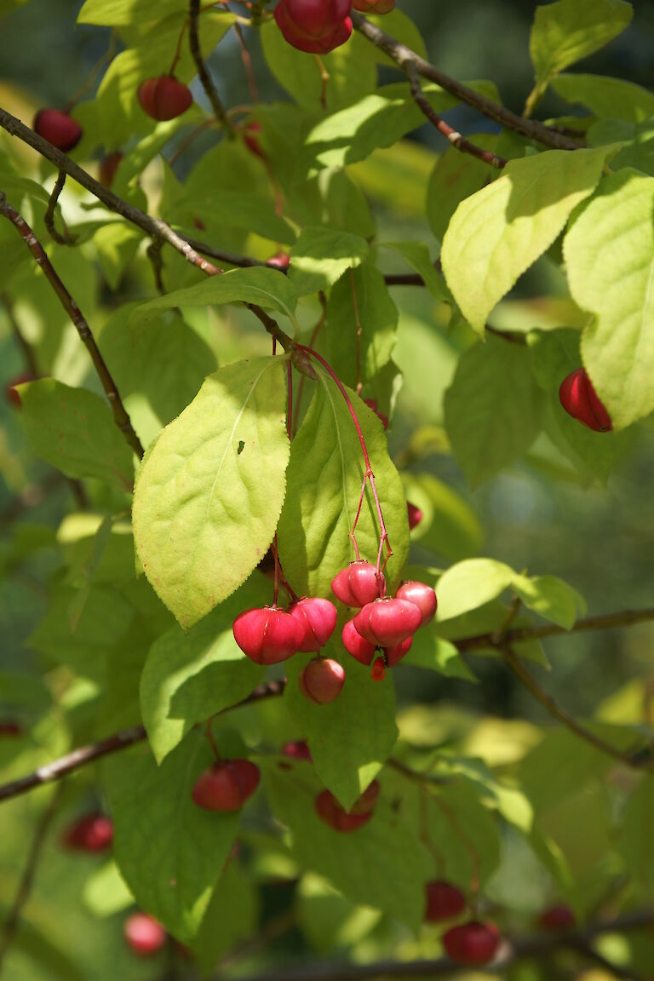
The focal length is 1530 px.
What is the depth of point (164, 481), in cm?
32.4
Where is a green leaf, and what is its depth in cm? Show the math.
Position in the image: (214, 488)
Edges: (174, 615), (257, 358)
Apparent size = sqrt((257 - 174)^2 + (615 - 358)^2) = 270 px
Real size: about 5.7 cm
Depth = focal length * real size / apparent size = 1530 * 5.7 / 270 = 32.3 cm
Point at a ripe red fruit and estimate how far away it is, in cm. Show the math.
Position in the image: (267, 634)
Edges: (232, 629), (303, 639)
Apparent size = sqrt((303 - 232)^2 + (639 - 629)^2) = 72 px
Real size: about 1.6 cm
Depth = focal length * real size / apparent size = 1530 * 1.6 / 72 = 34.0 cm
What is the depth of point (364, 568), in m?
0.339
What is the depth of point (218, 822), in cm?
41.9
